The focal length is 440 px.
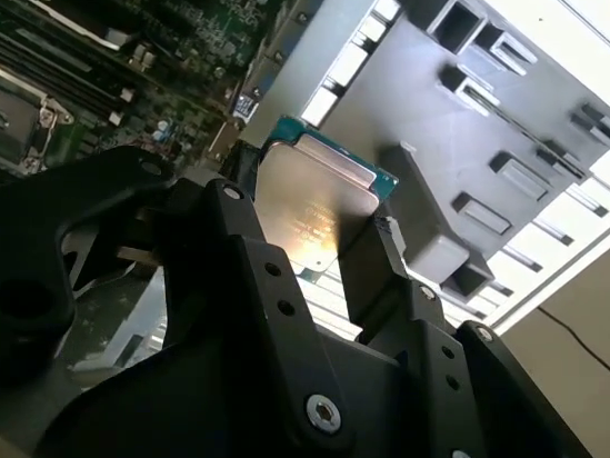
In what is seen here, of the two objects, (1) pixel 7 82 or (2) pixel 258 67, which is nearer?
(2) pixel 258 67

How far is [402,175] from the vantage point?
337 mm

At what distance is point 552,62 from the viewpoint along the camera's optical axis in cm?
33.5

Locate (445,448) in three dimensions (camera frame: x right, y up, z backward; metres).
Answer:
(0.022, -0.034, -0.069)

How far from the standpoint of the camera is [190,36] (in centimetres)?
29.8

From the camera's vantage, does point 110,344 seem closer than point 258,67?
No

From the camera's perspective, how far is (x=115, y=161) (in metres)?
0.101

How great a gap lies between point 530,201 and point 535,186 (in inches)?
0.86

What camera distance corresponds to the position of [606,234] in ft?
1.427

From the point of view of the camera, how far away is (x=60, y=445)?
51 millimetres

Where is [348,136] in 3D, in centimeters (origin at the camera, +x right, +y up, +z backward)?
(3.6, 7.7, -36.3)

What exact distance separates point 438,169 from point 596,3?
0.535 feet

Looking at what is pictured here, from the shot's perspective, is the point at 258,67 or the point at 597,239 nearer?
the point at 258,67

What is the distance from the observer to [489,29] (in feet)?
1.005

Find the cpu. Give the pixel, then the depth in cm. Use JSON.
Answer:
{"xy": [312, 212], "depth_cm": 14.5}

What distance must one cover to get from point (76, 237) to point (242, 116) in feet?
0.503

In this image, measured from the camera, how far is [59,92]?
31.4 centimetres

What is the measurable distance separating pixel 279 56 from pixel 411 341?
0.505ft
